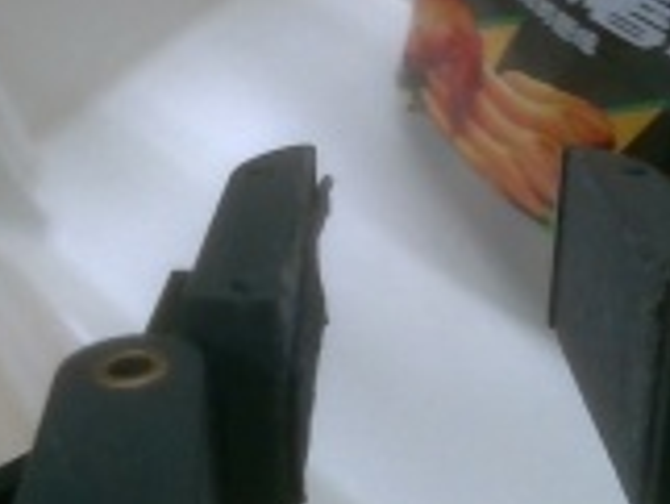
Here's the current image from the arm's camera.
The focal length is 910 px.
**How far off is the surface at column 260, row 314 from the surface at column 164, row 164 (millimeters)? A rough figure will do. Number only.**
256

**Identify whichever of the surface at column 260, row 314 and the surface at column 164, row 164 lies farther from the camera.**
surface at column 164, row 164

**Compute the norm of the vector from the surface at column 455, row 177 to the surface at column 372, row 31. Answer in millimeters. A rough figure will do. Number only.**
76

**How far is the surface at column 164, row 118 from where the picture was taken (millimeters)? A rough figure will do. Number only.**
332

